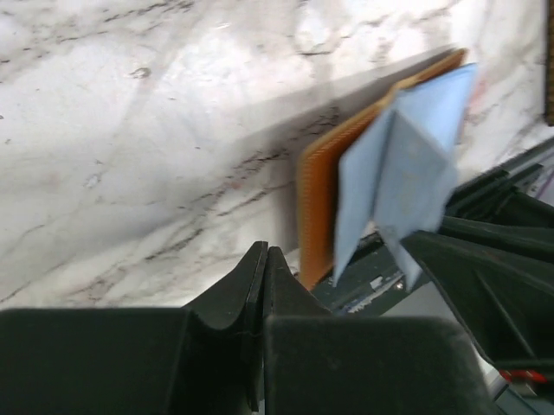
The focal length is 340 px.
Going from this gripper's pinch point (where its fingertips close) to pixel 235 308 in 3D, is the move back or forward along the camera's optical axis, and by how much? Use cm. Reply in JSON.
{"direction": "back", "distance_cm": 7.0}

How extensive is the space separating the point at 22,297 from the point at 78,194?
0.163 ft

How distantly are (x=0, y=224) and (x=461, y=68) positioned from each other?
0.246 m

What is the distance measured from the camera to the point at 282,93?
0.157m

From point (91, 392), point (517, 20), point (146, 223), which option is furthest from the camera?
point (517, 20)

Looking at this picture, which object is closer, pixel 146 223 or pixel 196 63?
pixel 196 63

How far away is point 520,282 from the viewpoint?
156 millimetres

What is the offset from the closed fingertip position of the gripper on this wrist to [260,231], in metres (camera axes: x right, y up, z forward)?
(-0.005, 0.007, 0.049)

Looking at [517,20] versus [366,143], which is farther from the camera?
[517,20]

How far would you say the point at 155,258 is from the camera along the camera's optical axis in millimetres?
164

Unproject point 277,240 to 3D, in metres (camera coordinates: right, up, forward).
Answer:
(-0.001, -0.018, 0.212)

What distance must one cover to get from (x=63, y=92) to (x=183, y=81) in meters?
0.040

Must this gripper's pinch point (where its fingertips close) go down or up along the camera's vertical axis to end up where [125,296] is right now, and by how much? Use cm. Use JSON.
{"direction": "down", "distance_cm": 2.3}

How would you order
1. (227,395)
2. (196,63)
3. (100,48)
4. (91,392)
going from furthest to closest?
(196,63), (100,48), (227,395), (91,392)

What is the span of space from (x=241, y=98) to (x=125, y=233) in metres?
0.077

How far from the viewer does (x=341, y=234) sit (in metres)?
0.194

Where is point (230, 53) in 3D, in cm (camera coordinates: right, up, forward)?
(-1.9, 6.2, 13.3)

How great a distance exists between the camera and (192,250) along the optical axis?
0.175m

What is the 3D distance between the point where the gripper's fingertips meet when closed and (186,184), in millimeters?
47

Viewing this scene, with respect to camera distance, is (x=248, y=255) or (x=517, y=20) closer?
(x=248, y=255)

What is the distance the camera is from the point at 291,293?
8.9cm

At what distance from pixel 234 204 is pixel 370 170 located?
0.255ft

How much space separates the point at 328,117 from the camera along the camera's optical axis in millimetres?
182

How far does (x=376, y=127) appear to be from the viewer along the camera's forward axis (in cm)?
17.5

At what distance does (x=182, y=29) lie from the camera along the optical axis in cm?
11.8

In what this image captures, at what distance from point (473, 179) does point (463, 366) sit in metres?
0.376

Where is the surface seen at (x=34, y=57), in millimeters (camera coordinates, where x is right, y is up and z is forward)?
(-72, 46, 99)
